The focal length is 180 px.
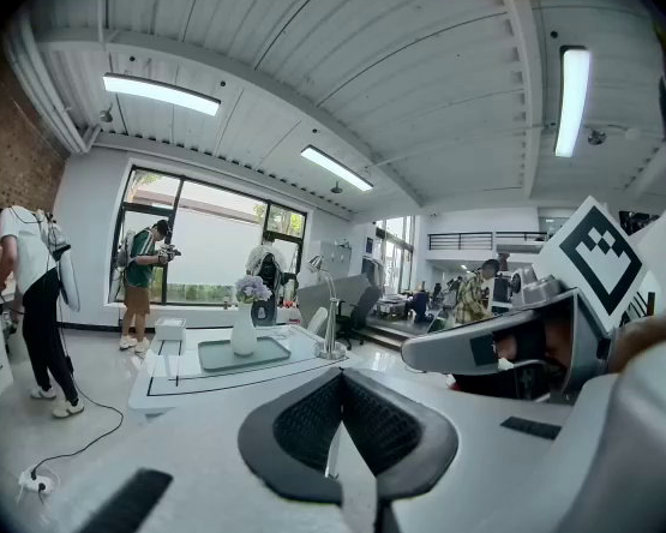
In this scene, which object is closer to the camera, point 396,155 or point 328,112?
point 328,112

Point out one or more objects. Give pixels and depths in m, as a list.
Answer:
- vase (243,331): 0.623 m

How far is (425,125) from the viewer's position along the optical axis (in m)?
1.59

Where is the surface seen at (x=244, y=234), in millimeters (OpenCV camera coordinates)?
(-1676, -616, 3250)

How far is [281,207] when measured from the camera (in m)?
3.75

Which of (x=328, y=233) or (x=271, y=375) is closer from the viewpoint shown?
(x=271, y=375)

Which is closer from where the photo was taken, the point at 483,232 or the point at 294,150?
the point at 294,150

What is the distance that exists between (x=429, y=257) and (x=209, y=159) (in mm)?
6031

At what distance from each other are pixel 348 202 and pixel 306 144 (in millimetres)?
1915

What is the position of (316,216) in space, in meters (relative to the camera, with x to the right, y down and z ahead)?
(-0.375, -1.111, 3.979)

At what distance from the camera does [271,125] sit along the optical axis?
74.27 inches

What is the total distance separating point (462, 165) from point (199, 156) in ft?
12.82

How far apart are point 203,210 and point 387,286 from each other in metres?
4.66

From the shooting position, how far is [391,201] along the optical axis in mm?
3640

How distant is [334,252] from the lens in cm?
382.0

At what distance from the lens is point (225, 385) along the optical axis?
1.346ft

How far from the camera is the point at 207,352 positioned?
0.57 metres

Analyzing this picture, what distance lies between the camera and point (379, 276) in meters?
4.81
